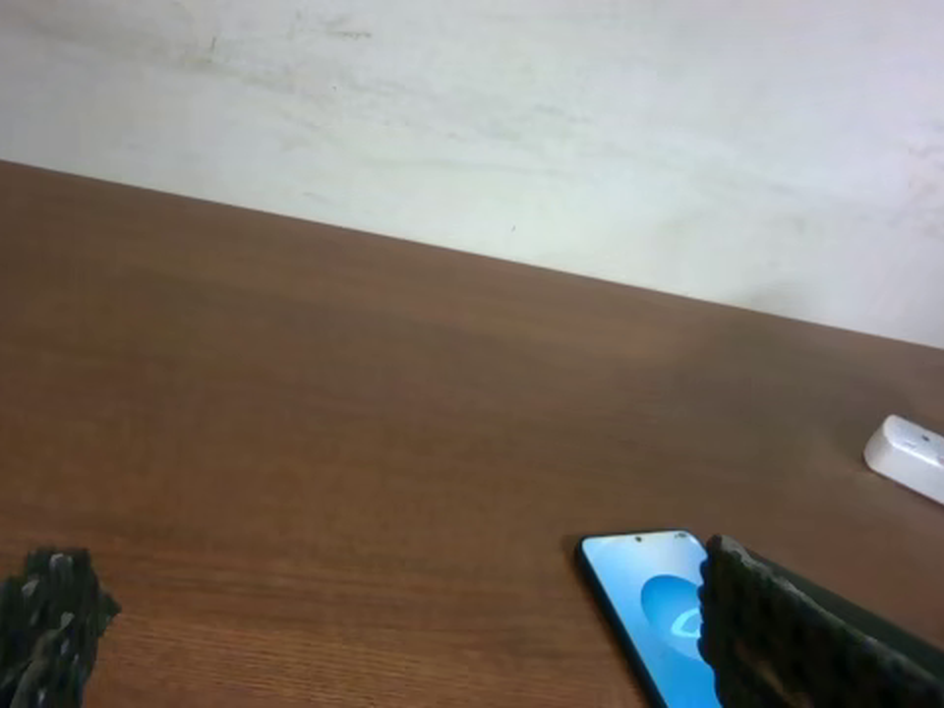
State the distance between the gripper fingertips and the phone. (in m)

approx. 0.267 m

